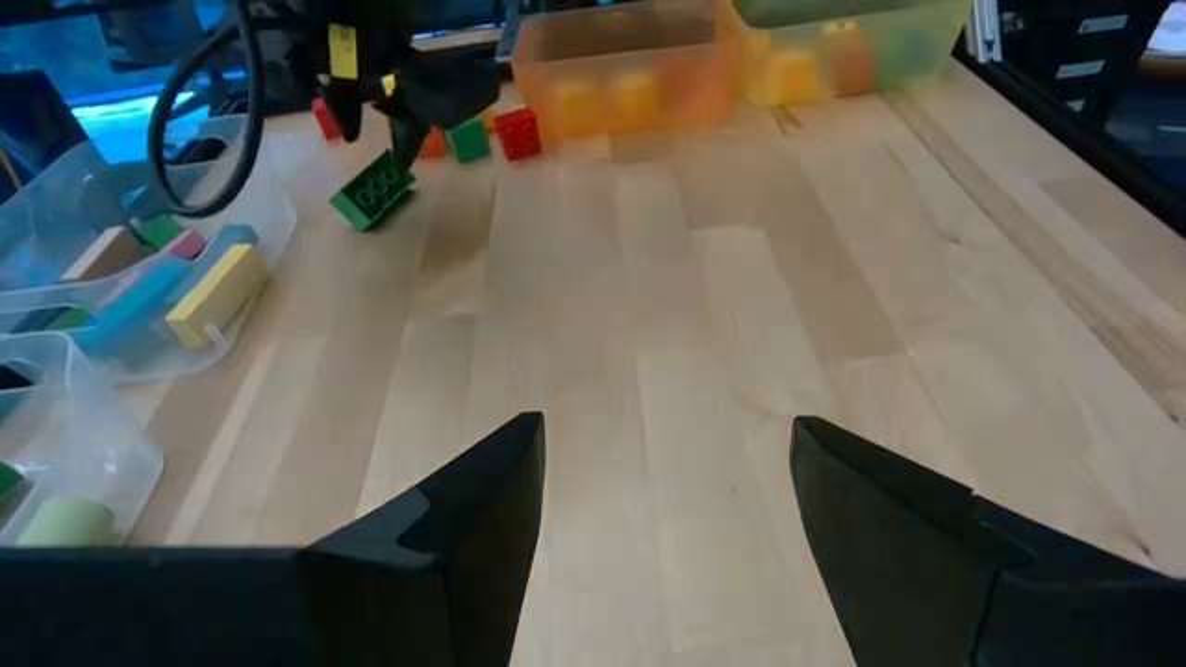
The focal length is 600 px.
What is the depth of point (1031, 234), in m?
0.365
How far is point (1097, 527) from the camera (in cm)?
23.7
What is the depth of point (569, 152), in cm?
50.6
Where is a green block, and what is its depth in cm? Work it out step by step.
Position in the image: (377, 191)
Endpoints: (359, 175), (390, 209)
Size in the image = √((390 − 359)² + (209 − 175)²) = 46 px
Actual size ≈ 3.3 cm
Depth = focal length × actual size ÷ size in the image = 600 × 3.3 ÷ 46 = 43.0 cm
